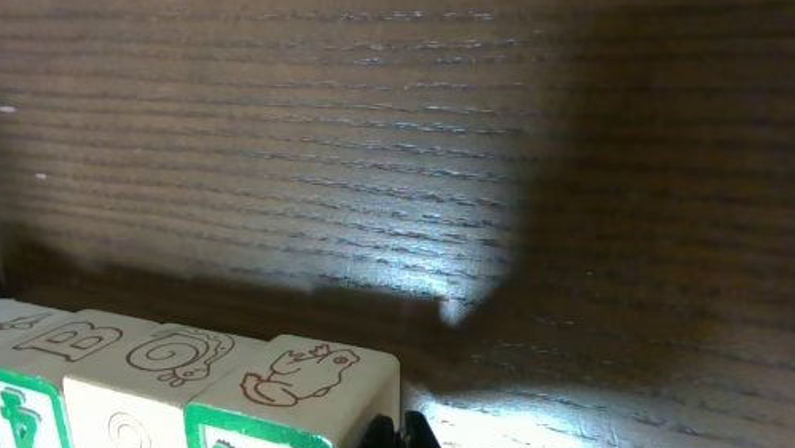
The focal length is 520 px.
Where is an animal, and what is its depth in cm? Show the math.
Location: (305, 375)
Endpoints: (243, 394), (357, 356)
Size in pixels = sqrt((357 - 243)^2 + (394 - 356)^2) = 120 px
Actual size: about 2.3 cm
Depth = focal length * actual size / size in pixels = 520 * 2.3 / 120 = 10.0 cm
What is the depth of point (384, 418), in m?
0.088
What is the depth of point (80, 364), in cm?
10.1
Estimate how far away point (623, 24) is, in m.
0.076
